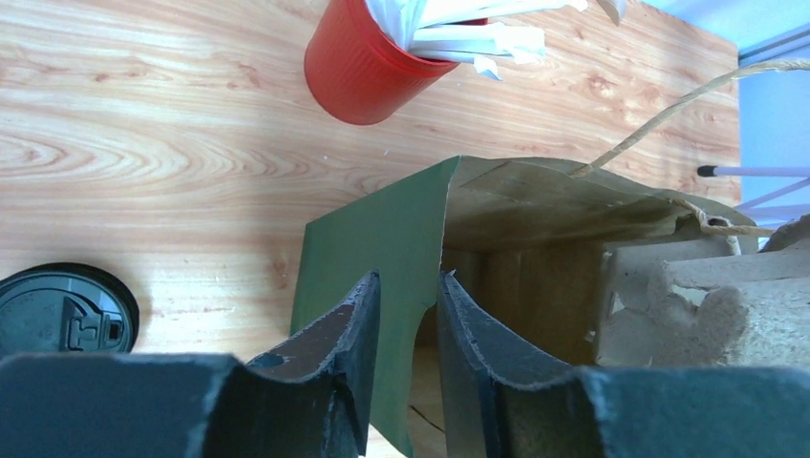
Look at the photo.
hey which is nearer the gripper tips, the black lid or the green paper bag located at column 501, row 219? The green paper bag.
